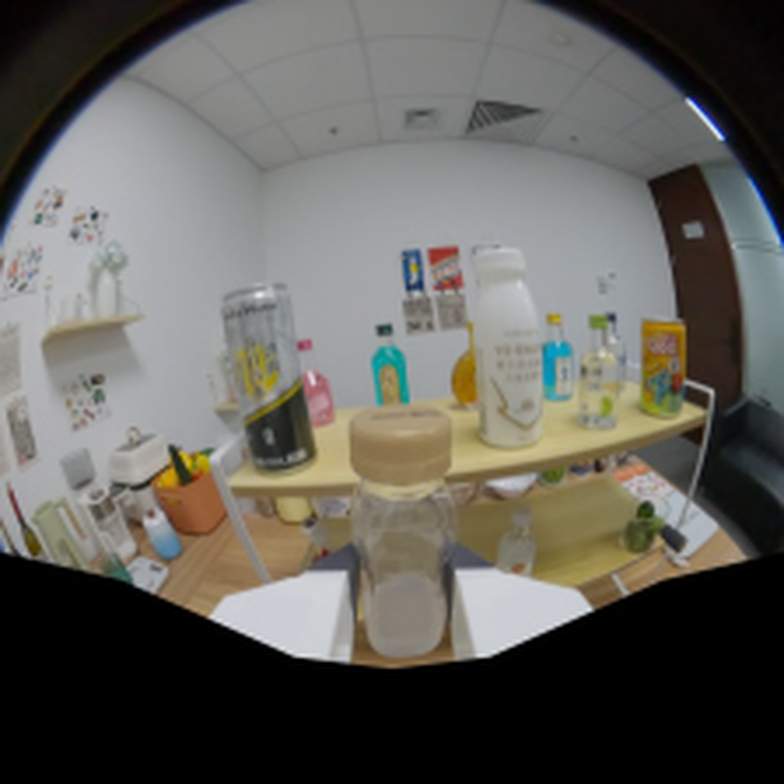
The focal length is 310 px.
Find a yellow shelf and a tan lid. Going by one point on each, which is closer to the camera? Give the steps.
Yellow shelf: pixel (544, 449), depth ≈ 20.5 cm
Tan lid: pixel (400, 442), depth ≈ 8.7 cm
Comparison: 8.7 < 20.5
Closer: tan lid
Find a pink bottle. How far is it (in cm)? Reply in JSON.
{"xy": [316, 390], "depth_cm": 32.5}
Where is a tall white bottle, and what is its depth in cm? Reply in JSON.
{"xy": [509, 365], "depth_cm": 20.1}
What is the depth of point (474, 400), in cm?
31.9
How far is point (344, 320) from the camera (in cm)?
200.1
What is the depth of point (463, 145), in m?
1.65
